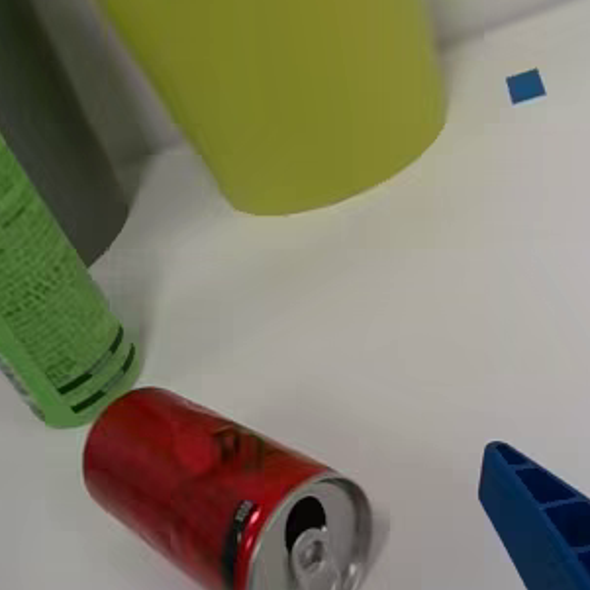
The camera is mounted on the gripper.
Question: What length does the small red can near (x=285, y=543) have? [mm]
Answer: 110 mm

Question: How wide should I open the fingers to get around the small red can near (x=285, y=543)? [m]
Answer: 0.048 m

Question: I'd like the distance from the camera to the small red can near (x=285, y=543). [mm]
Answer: 230 mm

